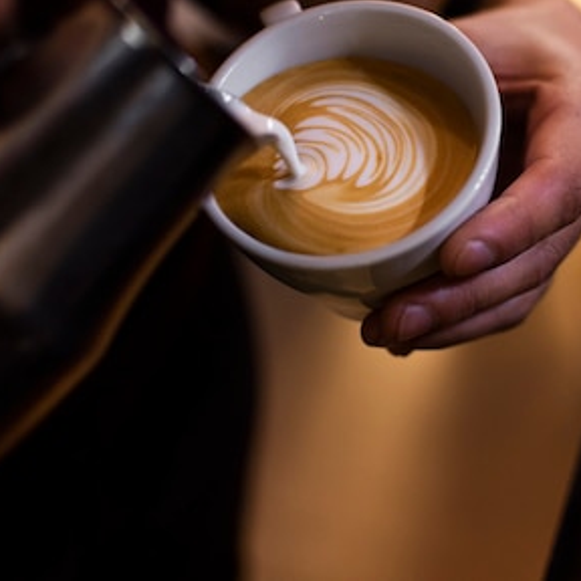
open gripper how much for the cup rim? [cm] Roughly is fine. 9
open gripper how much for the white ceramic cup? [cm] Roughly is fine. 9
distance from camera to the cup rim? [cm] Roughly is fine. 49
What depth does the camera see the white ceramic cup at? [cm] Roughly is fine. 51
